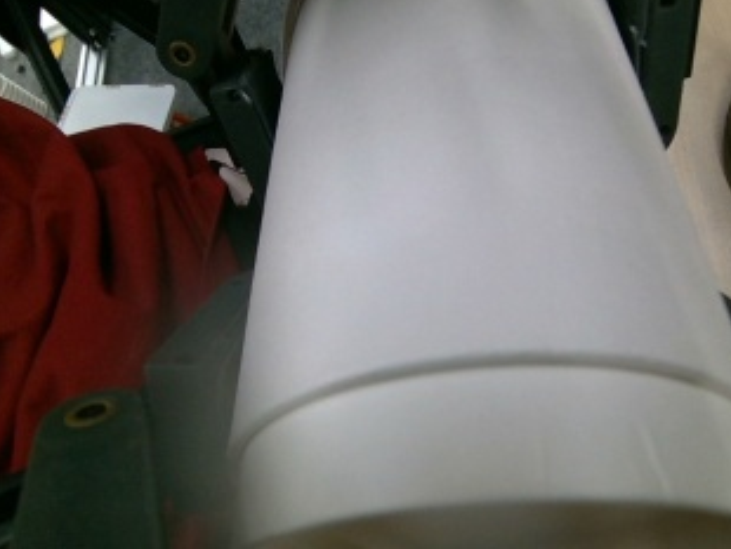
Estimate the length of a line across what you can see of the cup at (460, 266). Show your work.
Actual size ~ 6.6 cm
Endpoints: (255, 266), (708, 266)
Size in pixels = 708 - 255 = 453 px
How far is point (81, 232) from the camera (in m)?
0.25
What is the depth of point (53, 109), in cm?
131.5
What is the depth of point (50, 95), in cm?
130.7
